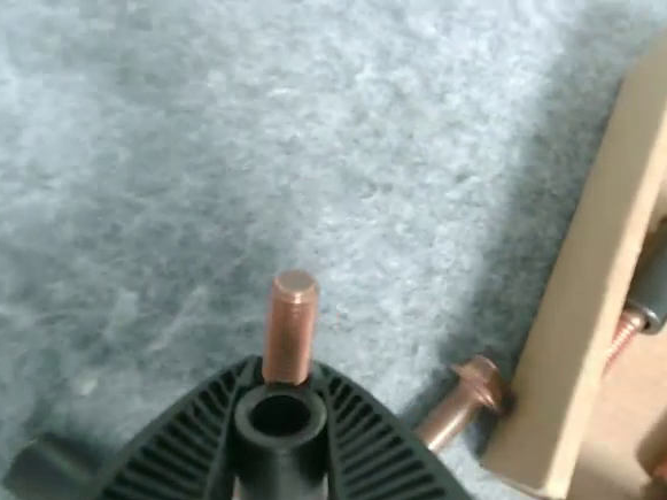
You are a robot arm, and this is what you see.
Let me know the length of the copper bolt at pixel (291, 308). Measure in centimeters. Approx. 2.4 cm
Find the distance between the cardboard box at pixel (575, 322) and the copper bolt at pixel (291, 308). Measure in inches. Approx. 3.4 in
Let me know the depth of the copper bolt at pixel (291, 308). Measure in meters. Approx. 0.096 m
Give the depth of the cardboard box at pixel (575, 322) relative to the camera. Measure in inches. Approx. 5.5 in
